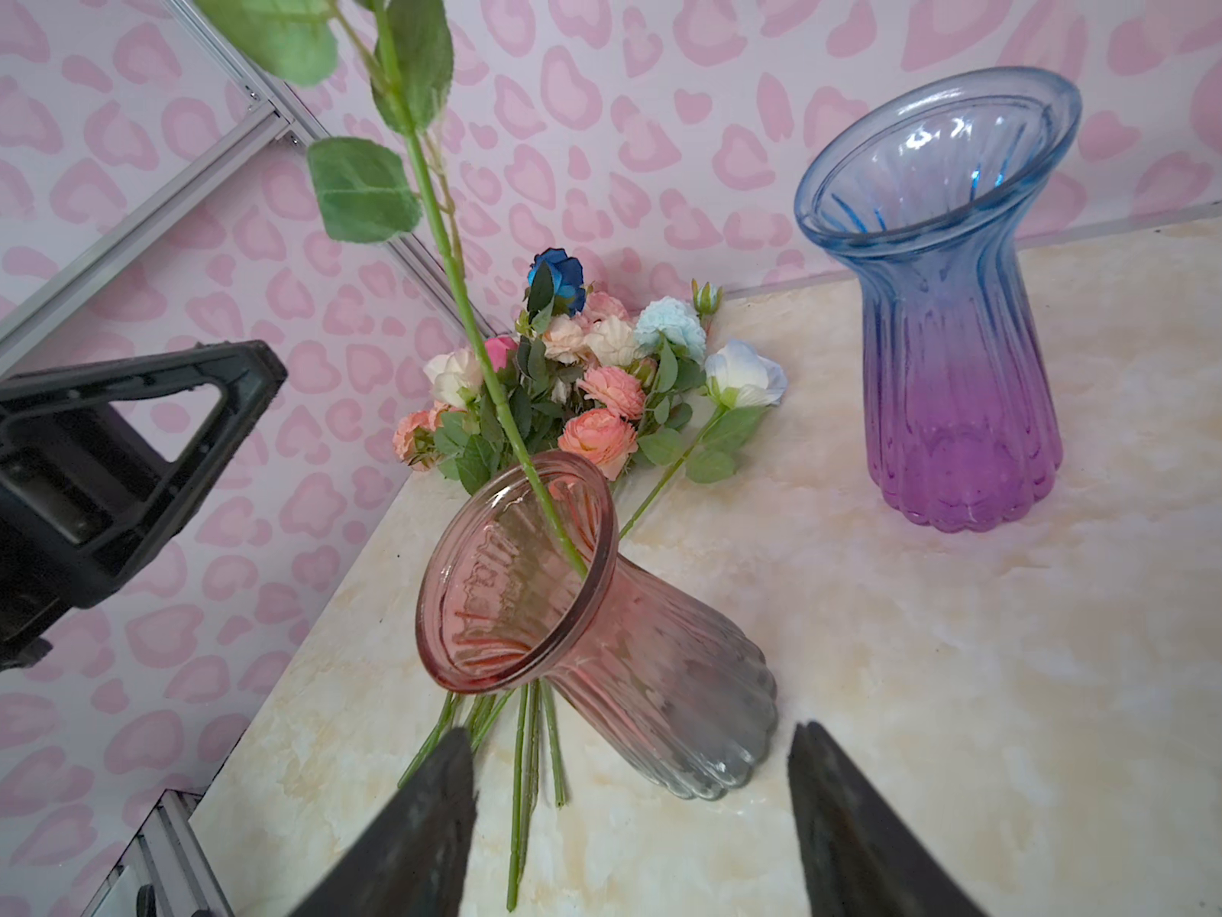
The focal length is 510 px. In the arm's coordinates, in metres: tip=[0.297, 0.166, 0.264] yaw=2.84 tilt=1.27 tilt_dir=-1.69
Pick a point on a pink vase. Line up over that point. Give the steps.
Pink vase: pixel (656, 666)
Where the gripper would land: (883, 887)
Offset right in the picture ≈ -0.056 m
Offset up in the picture ≈ 0.070 m
Picture right, in the arm's axes = (cos(yaw), sin(yaw)) = (cos(2.84), sin(2.84)) = (-0.955, 0.297)
Picture up, in the arm's axes = (-sin(yaw), cos(yaw)) = (-0.297, -0.955)
Move = offset right × picture right + offset up × picture up = -0.056 × (-0.955, 0.297) + 0.070 × (-0.297, -0.955) = (0.033, -0.083) m
Target = tip + move = (0.297, 0.166) + (0.033, -0.083) = (0.330, 0.083) m
Length of the move = √(0.033² + (-0.083)²) = 0.089 m
Lined up already (within 0.02 m)? 0.089 ≥ 0.02, so no
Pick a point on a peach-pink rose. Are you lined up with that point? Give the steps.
Peach-pink rose: pixel (599, 437)
Where the gripper would land: (883, 887)
Offset right in the picture ≈ -0.132 m
Offset up in the picture ≈ 0.304 m
Picture right, in the arm's axes = (cos(yaw), sin(yaw)) = (cos(2.84), sin(2.84)) = (-0.955, 0.297)
Picture up, in the arm's axes = (-sin(yaw), cos(yaw)) = (-0.297, -0.955)
Move = offset right × picture right + offset up × picture up = -0.132 × (-0.955, 0.297) + 0.304 × (-0.297, -0.955) = (0.036, -0.330) m
Target = tip + move = (0.297, 0.166) + (0.036, -0.330) = (0.333, -0.164) m
Length of the move = √(0.036² + (-0.330)²) = 0.332 m
Lined up (within 0.02 m)? 0.332 ≥ 0.02, so no
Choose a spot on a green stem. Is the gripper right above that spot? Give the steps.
Green stem: pixel (722, 409)
Where the gripper would land: (883, 887)
Offset right in the picture ≈ -0.029 m
Offset up in the picture ≈ 0.321 m
Picture right, in the arm's axes = (cos(yaw), sin(yaw)) = (cos(2.84), sin(2.84)) = (-0.955, 0.297)
Picture up, in the arm's axes = (-sin(yaw), cos(yaw)) = (-0.297, -0.955)
Move = offset right × picture right + offset up × picture up = -0.029 × (-0.955, 0.297) + 0.321 × (-0.297, -0.955) = (-0.068, -0.315) m
Target = tip + move = (0.297, 0.166) + (-0.068, -0.315) = (0.229, -0.149) m
Length of the move = √((-0.068)² + (-0.315)²) = 0.322 m
Lined up (within 0.02 m)? 0.322 ≥ 0.02, so no
